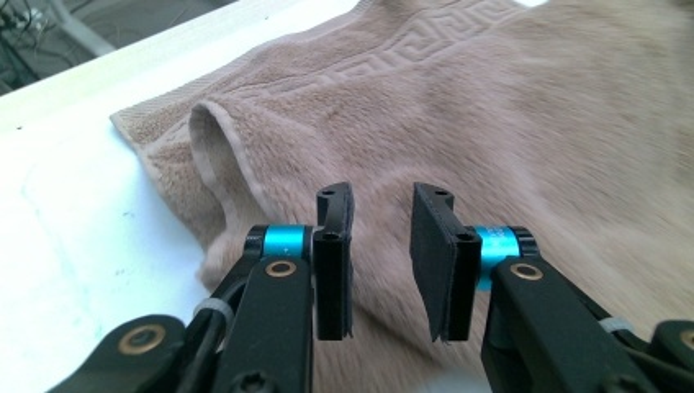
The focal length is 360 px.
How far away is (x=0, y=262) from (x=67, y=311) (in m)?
0.052

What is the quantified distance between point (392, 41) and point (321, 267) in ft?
0.814

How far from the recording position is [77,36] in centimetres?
136.3

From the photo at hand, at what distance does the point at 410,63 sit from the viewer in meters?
0.261

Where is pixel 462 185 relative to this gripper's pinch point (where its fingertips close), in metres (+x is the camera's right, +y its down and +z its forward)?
(0.051, -0.013, 0.075)

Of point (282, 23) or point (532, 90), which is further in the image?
point (282, 23)

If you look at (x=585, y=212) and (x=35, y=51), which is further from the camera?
(x=35, y=51)

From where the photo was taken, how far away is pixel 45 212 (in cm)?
19.7

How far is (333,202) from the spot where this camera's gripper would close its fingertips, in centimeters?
2.5

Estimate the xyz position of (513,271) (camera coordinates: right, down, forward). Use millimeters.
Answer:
(33, 15, 70)

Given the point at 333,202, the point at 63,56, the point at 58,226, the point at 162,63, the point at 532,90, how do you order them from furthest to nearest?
the point at 63,56 → the point at 162,63 → the point at 532,90 → the point at 58,226 → the point at 333,202

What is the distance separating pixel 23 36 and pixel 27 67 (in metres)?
0.288

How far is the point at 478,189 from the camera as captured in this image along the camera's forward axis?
0.186 metres

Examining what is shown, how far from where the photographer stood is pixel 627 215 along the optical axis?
187 mm

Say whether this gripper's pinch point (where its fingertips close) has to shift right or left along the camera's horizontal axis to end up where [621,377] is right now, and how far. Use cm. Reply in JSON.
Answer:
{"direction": "right", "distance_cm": 2.7}

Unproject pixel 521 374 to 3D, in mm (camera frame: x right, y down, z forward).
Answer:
(33, 34, 67)

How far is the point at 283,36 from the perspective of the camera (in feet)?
0.962

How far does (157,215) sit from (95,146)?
0.253 feet

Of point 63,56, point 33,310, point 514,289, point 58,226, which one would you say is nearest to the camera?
point 514,289

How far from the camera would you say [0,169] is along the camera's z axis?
215 millimetres

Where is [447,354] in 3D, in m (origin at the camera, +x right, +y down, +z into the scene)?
(0.036, 0.057, 0.128)

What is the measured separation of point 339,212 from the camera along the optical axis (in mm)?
88

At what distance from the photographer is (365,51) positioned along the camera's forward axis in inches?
11.02

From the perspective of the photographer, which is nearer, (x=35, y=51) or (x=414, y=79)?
(x=414, y=79)

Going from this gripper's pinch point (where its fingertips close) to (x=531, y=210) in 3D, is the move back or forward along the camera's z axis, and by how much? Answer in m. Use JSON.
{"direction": "forward", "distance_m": 0.068}

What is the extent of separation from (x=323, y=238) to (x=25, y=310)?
176 millimetres

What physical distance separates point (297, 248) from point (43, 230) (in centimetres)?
18.8
